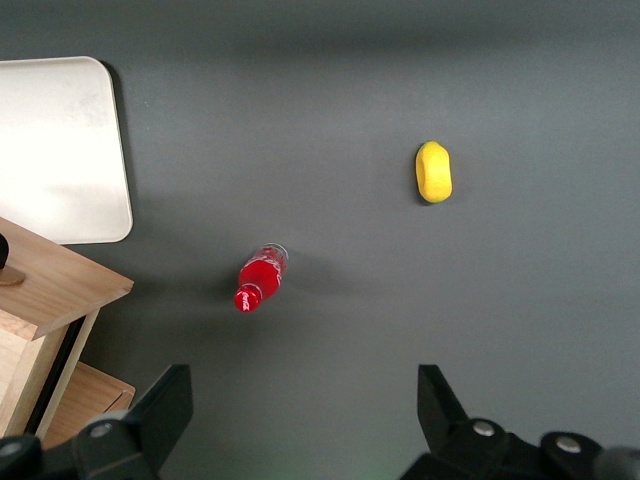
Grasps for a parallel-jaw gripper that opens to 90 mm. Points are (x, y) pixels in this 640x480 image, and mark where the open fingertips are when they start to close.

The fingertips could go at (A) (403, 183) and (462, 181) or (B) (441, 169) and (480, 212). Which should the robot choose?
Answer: A

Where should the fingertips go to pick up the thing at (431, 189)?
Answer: [[411, 174], [451, 169]]

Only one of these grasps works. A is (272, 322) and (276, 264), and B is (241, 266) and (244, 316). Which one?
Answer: B

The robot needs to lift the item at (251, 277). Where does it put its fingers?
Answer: [[226, 287], [278, 300]]

